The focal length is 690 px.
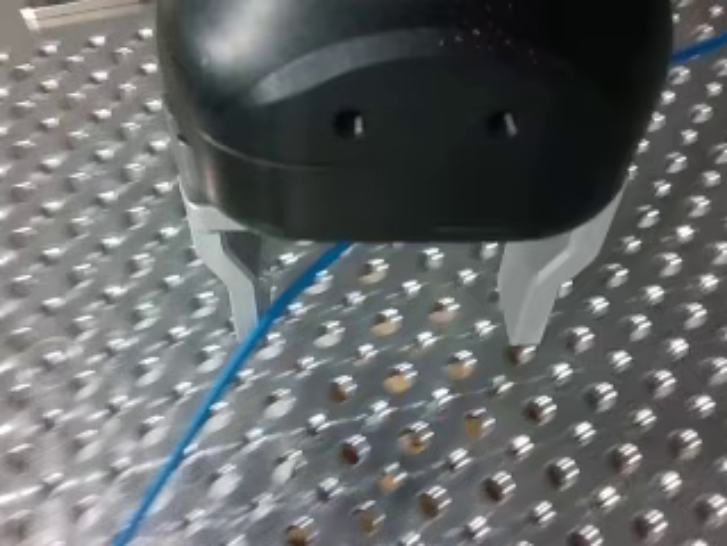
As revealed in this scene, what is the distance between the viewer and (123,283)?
9.35 inches

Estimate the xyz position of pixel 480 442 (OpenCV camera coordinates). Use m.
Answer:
(0.036, 0.053, 0.216)

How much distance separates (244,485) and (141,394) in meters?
0.045

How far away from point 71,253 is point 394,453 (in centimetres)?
13.3

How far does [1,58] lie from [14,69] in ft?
0.033

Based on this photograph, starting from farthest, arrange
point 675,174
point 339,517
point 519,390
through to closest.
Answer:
point 675,174 → point 519,390 → point 339,517

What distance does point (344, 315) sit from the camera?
0.235 m

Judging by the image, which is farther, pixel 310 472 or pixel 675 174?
pixel 675 174

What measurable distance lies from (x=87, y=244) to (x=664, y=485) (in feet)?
0.677

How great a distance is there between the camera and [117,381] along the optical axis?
0.724ft

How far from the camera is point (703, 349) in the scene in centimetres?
23.3

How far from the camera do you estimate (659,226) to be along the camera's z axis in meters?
0.255

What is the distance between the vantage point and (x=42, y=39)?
29.1 centimetres

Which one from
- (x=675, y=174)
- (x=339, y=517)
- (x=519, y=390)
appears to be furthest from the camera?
(x=675, y=174)

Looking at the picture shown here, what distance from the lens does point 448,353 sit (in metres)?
0.229

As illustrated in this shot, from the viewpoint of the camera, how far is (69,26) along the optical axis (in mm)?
295

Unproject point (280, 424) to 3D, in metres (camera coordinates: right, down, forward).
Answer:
(-0.026, 0.048, 0.216)

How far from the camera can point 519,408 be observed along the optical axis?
0.221 metres

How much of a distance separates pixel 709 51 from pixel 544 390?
16.8 cm

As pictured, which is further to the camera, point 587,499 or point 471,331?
point 471,331

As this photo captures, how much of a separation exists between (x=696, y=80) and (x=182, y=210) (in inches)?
8.30

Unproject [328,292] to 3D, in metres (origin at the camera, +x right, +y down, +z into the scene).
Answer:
(-0.012, 0.007, 0.238)
